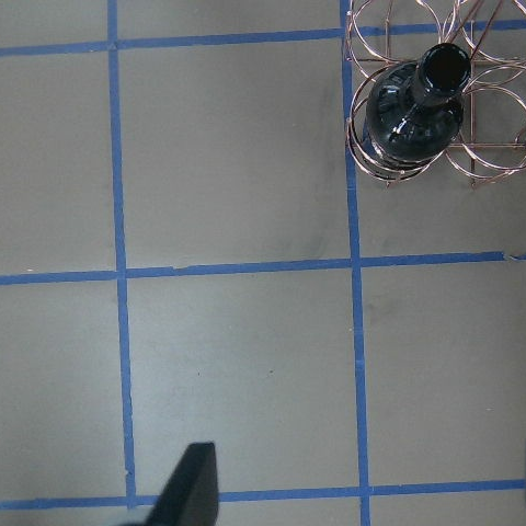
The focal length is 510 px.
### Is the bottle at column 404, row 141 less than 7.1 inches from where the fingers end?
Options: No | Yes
No

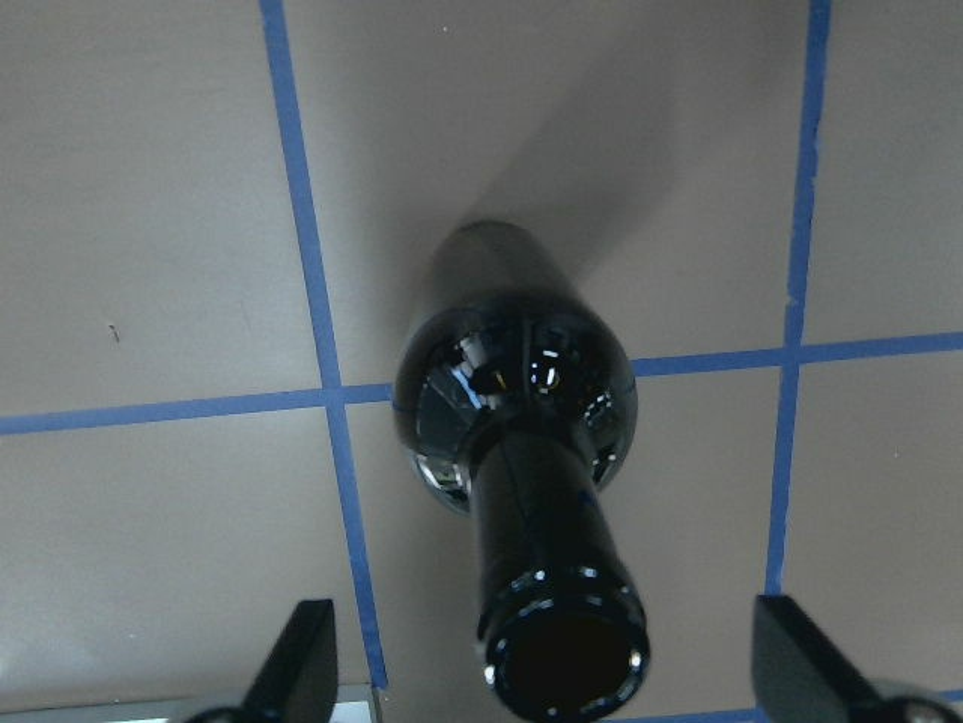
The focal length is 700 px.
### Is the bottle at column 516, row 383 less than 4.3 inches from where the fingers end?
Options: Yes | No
Yes

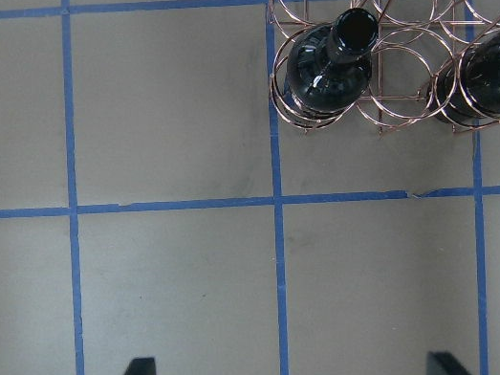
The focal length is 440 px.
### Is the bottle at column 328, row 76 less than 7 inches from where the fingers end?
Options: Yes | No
No

